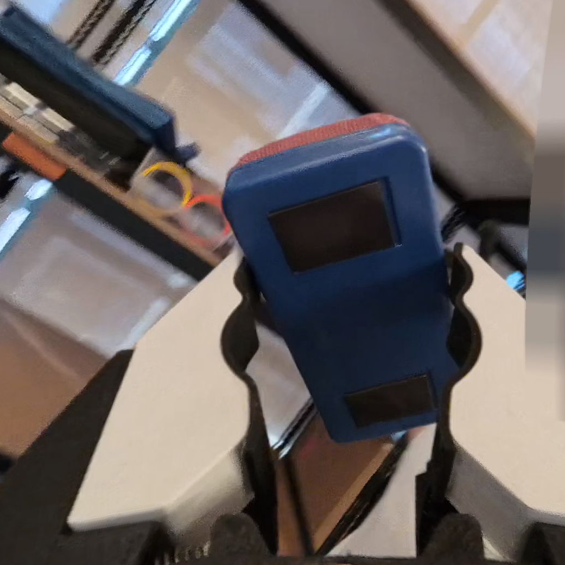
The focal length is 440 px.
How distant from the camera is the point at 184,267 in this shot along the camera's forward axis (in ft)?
3.001

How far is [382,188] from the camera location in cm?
10.8

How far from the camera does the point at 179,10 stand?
1.391 meters

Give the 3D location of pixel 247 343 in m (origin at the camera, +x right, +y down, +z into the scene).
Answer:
(-0.007, 0.015, 0.108)

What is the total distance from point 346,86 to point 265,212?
58.70 inches

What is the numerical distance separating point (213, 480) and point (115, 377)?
33 mm

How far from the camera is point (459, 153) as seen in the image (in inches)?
49.40

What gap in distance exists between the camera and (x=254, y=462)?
0.246 feet

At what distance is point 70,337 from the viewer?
4.902ft

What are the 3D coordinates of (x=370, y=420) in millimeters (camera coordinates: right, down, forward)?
(32, 49, 150)

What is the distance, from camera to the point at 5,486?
74mm

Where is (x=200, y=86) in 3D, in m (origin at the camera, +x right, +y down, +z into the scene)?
(-0.236, -0.616, 1.447)

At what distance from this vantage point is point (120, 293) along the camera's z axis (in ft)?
5.061

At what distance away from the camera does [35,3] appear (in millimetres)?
1180

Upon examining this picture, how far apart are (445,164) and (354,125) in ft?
4.774
